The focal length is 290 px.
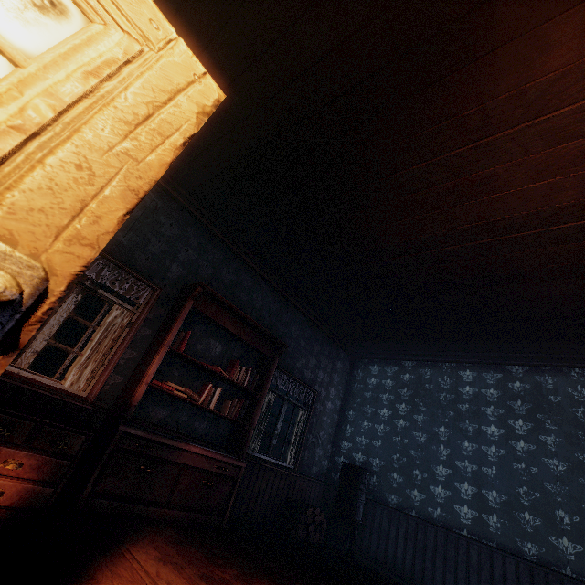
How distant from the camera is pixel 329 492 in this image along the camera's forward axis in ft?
20.2

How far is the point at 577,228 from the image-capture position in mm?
3104

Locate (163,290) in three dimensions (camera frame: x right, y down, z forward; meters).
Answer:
(-1.86, -0.03, 4.20)

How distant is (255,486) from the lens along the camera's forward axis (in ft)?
16.3

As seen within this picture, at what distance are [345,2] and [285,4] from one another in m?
0.48

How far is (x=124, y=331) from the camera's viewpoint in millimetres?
3717

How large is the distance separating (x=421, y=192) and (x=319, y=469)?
230 inches

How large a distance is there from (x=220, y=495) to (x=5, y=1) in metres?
5.68

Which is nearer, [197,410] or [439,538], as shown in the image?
[197,410]

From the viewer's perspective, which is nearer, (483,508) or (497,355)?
(483,508)

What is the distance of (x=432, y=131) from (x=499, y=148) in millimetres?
620

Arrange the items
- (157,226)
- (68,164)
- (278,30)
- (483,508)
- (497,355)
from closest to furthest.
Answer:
(68,164) → (278,30) → (157,226) → (483,508) → (497,355)

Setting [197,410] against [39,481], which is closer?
[39,481]

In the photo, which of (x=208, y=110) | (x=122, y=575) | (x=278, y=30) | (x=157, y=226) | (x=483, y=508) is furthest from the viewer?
(x=483, y=508)

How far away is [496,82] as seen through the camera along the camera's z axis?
90.7 inches

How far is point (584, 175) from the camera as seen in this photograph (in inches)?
105

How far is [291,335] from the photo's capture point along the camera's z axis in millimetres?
6102

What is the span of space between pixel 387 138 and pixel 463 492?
18.4 feet

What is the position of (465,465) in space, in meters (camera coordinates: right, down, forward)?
(3.01, 3.01, 5.09)

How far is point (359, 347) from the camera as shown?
24.7 feet

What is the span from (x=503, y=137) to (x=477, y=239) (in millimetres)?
1292

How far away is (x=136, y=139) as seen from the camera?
0.94 metres

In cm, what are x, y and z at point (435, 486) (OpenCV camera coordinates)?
(253, 344, 518)
